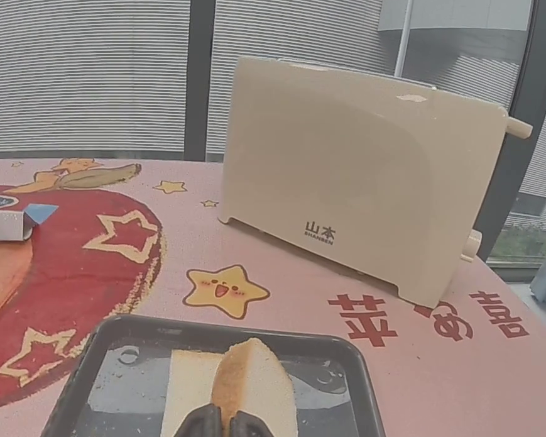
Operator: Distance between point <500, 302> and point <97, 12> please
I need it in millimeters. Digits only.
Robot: 1344
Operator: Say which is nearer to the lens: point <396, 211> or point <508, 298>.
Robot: point <396, 211>
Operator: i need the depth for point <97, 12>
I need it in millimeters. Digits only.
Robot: 960
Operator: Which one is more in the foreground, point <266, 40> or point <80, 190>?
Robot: point <80, 190>
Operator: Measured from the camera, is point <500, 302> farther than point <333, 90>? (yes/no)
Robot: Yes.
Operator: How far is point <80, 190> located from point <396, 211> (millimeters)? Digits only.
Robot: 348
